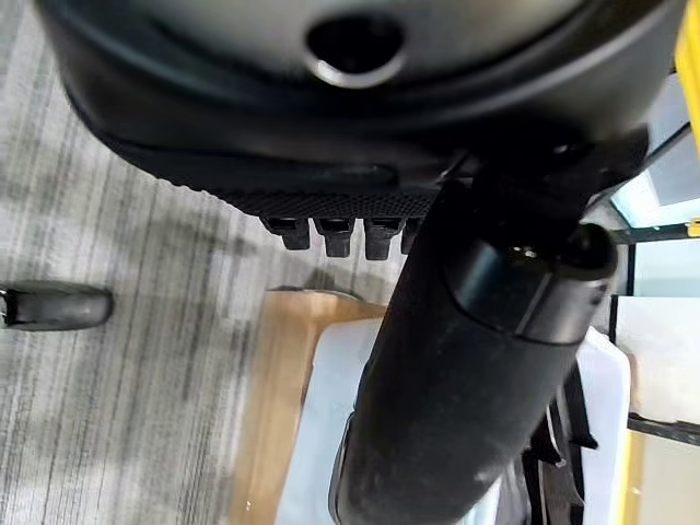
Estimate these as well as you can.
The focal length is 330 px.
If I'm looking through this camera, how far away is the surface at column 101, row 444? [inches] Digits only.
19.2

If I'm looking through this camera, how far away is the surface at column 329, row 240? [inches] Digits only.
7.6

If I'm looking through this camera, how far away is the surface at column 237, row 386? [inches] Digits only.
23.6

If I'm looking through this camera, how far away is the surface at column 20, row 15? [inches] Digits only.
16.7

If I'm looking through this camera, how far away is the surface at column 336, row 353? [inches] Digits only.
17.9

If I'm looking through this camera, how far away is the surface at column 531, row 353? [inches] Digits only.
2.6

